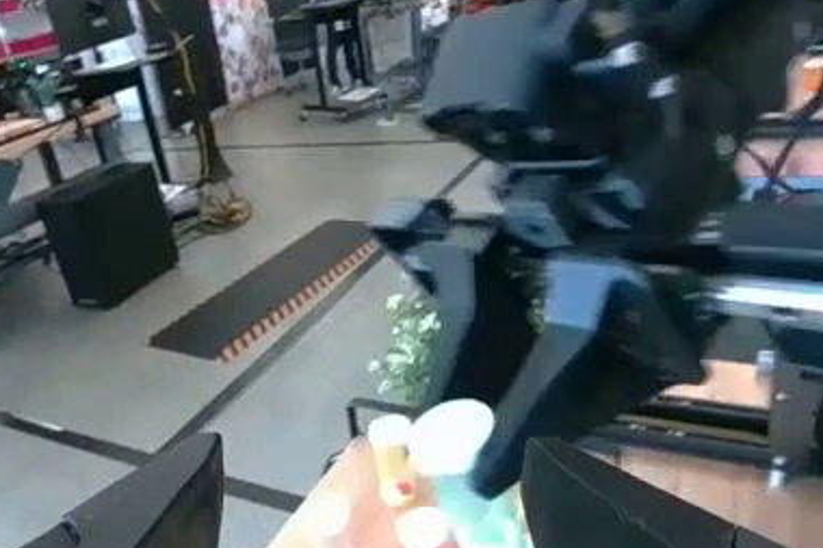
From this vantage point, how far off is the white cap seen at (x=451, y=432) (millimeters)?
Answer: 235 millimeters
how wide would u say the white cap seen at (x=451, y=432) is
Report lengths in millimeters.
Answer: 27 millimeters
